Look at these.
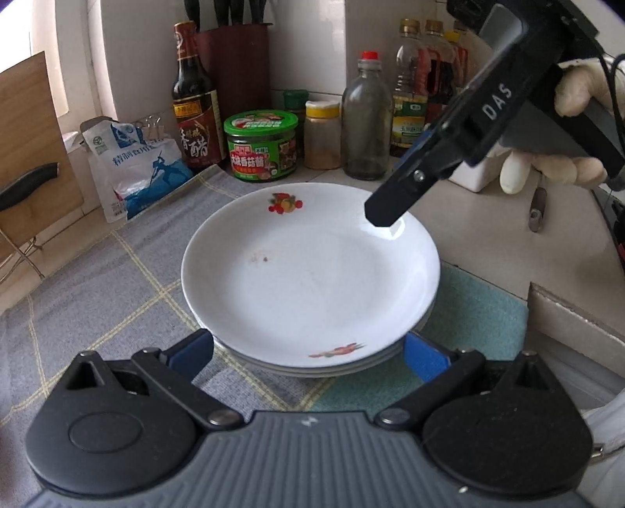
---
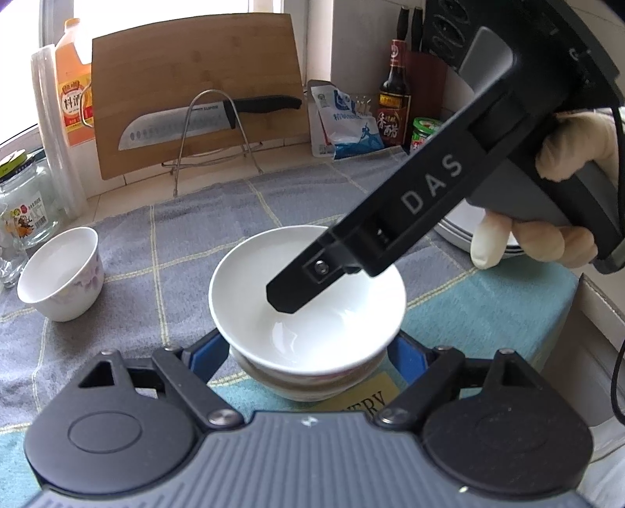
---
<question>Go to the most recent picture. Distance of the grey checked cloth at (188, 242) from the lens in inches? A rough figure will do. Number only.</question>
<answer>12</answer>
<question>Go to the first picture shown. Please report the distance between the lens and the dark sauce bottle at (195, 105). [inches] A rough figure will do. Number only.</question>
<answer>13</answer>
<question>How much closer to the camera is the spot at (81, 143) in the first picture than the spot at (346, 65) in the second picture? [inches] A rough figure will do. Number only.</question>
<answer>8</answer>
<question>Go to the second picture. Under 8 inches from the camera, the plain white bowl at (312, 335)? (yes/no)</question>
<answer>yes</answer>
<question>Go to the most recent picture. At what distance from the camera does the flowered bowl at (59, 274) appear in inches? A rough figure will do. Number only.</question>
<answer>9</answer>
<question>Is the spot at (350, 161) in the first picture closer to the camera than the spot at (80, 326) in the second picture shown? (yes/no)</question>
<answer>no</answer>
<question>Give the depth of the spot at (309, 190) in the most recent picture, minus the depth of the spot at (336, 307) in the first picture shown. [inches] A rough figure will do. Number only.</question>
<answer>8</answer>
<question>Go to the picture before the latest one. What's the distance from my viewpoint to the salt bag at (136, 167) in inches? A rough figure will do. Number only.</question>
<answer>13</answer>
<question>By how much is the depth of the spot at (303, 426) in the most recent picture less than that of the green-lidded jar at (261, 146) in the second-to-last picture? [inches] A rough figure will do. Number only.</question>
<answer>11</answer>
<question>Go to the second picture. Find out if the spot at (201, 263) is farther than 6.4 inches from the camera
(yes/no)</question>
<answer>yes</answer>
